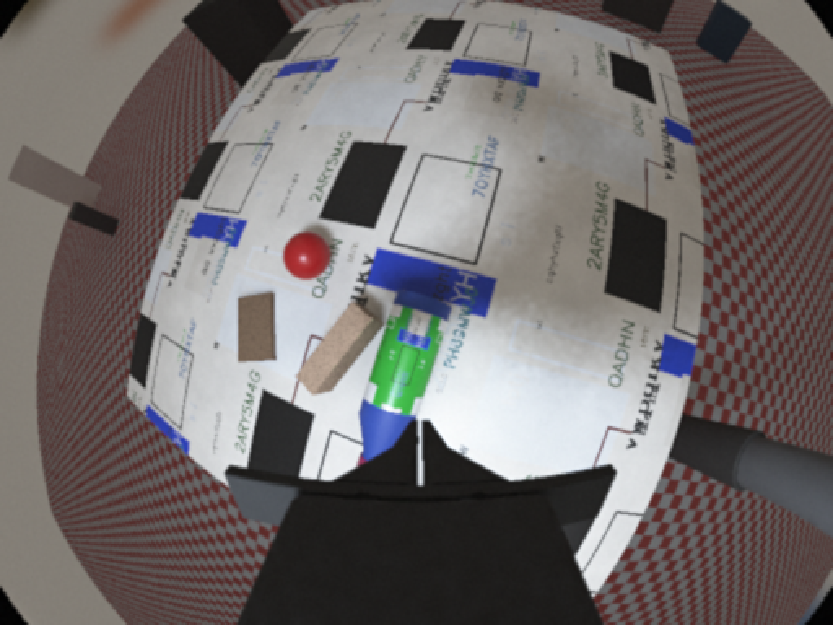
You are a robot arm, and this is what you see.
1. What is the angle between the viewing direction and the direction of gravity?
13°
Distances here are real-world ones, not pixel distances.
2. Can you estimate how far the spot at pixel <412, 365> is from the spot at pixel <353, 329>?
7 centimetres
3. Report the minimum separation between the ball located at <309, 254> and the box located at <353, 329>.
6 centimetres
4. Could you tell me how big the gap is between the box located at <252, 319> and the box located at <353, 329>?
6 centimetres
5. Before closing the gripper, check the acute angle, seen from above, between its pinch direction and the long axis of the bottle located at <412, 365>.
72°
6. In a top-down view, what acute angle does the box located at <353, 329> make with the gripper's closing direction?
50°
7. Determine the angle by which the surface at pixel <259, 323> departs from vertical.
90°
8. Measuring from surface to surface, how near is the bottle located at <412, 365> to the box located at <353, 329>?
1 centimetre
